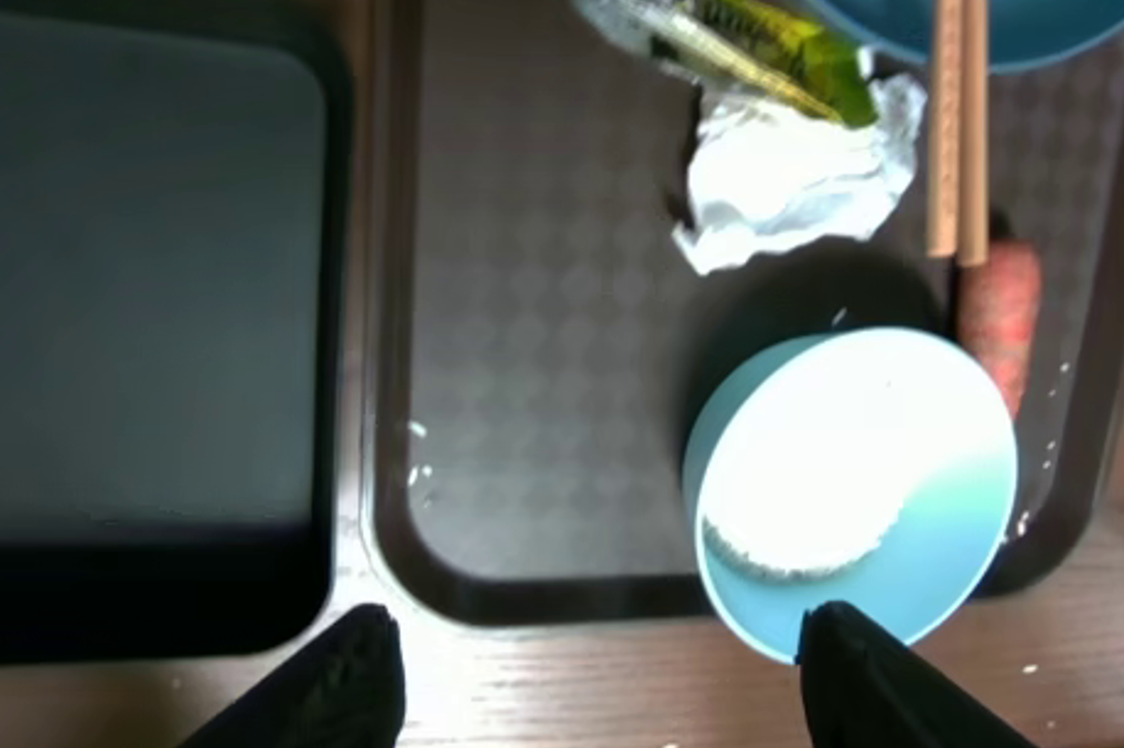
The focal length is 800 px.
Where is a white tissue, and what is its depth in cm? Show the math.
Location: (798, 177)
Endpoints: (689, 183), (914, 166)
Span in the image = sqrt((914 - 689)^2 + (183 - 166)^2) = 226 px
Real span: about 7.8 cm
Depth = focal length * real span / span in the image = 800 * 7.8 / 226 = 27.6 cm
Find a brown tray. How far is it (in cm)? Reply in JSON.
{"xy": [558, 344], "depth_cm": 27.5}
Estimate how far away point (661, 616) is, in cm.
29.9
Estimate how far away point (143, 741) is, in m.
0.273
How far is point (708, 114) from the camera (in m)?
0.259
